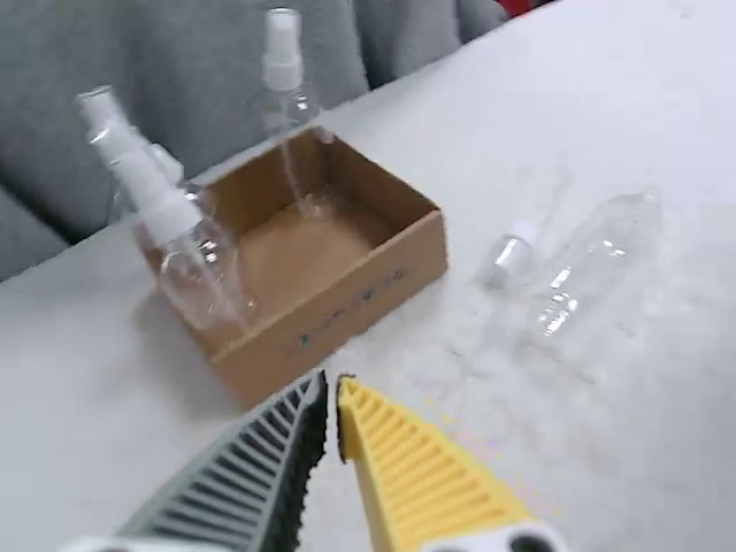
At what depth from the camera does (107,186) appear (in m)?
0.459

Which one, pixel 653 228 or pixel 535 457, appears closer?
pixel 535 457

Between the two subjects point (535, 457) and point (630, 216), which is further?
point (630, 216)

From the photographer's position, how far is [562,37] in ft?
1.606

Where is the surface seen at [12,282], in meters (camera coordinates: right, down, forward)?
(-0.302, 0.004, 0.439)

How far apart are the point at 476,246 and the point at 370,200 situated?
0.090 m

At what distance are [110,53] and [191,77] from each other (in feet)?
0.199

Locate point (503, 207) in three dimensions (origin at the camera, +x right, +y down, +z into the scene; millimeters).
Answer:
(93, -49, 362)

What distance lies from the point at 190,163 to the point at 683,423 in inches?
16.87

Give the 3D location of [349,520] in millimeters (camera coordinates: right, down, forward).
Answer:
(-10, 117, 251)

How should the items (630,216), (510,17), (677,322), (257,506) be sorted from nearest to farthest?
(257,506) < (677,322) < (630,216) < (510,17)

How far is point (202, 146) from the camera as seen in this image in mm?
472

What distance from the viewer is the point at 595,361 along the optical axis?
274 millimetres

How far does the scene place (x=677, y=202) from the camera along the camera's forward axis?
1.076 ft

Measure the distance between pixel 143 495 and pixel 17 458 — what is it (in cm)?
10.2

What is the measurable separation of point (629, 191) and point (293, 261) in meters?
0.233

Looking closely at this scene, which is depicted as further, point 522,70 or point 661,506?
point 522,70

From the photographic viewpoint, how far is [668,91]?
401mm

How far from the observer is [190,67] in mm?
421

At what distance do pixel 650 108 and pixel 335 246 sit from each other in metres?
0.260

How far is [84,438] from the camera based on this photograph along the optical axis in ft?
1.051

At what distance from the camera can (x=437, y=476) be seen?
0.091 metres

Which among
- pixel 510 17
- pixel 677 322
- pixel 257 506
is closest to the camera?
pixel 257 506
